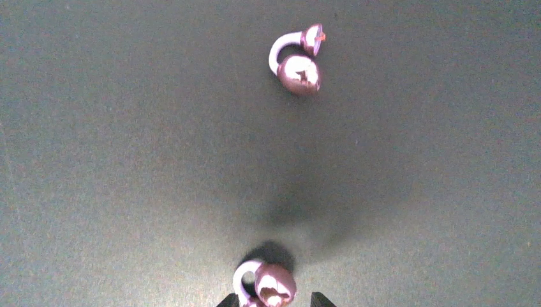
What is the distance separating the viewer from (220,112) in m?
0.126

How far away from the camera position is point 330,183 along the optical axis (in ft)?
0.413

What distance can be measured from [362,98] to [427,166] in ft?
0.141

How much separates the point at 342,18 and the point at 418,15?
0.034 m

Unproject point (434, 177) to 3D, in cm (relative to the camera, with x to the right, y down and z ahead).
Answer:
(7.6, 1.1, 12.5)

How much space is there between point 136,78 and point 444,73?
0.141m

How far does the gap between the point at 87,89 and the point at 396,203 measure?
5.96 inches

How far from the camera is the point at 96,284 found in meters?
0.128

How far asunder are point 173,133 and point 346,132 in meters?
0.079

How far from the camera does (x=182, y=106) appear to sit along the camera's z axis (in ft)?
0.413

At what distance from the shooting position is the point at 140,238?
0.418 feet

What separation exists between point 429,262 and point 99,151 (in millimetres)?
160

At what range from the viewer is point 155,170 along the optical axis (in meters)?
0.127

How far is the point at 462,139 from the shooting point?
0.125 metres

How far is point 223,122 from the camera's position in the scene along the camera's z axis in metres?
0.126

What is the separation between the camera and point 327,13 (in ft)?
0.409

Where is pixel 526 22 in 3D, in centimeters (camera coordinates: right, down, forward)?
(11.7, -5.9, 12.4)

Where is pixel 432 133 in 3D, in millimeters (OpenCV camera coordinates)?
(75, -9, 125)
